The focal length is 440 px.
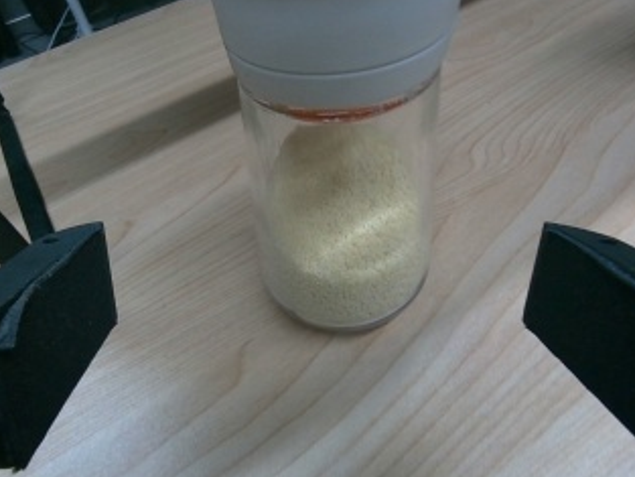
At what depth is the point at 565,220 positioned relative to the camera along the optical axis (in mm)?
208

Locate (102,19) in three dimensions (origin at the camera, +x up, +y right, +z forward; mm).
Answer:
(906, -889, 1742)

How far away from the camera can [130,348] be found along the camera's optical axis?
0.179 meters

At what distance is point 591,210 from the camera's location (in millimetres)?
211

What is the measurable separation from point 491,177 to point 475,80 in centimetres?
8.6

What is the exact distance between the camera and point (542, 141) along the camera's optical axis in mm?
241

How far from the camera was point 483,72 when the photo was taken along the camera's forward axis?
0.934 ft

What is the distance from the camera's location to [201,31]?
34.3 cm

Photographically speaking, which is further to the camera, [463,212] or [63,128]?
[63,128]

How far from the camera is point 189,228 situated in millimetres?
218

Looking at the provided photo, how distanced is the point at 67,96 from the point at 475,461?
0.317 metres

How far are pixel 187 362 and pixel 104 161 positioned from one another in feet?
0.469

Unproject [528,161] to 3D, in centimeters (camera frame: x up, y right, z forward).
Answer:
(3.9, 10.6, 23.2)

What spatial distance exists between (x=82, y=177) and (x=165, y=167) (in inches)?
1.91

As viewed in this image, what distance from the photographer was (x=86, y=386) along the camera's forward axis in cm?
16.9

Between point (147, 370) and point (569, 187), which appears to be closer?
point (147, 370)

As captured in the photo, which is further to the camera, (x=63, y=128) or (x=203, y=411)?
(x=63, y=128)

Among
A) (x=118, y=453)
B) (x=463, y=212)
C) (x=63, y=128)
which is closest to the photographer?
(x=118, y=453)

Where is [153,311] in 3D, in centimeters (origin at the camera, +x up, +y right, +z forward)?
(-3.2, -7.3, 18.9)

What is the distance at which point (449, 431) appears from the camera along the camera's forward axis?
0.155 metres

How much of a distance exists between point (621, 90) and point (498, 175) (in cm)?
10.5

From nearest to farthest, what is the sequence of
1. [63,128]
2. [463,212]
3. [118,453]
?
[118,453], [463,212], [63,128]

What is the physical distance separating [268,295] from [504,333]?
95mm
